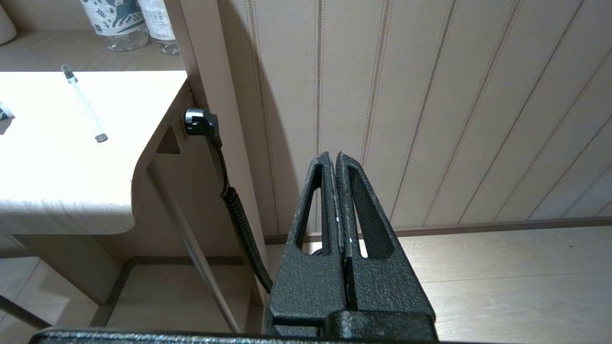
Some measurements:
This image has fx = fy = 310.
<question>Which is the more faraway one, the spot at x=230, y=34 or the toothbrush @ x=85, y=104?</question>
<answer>spot at x=230, y=34</answer>
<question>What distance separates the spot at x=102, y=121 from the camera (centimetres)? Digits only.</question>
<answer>36.3</answer>
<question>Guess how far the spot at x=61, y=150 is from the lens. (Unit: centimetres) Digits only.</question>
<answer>32.6</answer>
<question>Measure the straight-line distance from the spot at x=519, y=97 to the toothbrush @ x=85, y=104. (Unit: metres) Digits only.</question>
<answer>1.007</answer>
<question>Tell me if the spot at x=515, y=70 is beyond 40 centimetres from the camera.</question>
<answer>Yes.</answer>
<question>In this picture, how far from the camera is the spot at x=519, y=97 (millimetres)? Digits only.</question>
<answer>867</answer>
